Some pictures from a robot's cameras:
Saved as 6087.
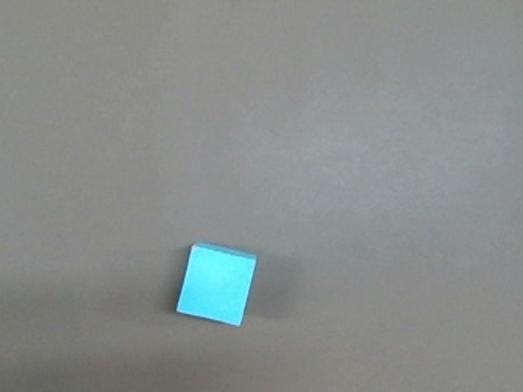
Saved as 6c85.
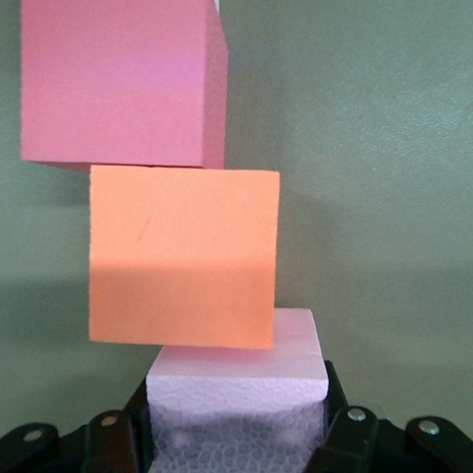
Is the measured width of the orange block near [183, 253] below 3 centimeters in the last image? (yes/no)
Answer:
No
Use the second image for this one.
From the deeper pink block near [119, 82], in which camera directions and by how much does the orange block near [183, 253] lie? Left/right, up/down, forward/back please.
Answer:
Right 2 centimeters / down 5 centimeters / forward 0 centimeters
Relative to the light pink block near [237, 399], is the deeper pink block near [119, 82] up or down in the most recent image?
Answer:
Up
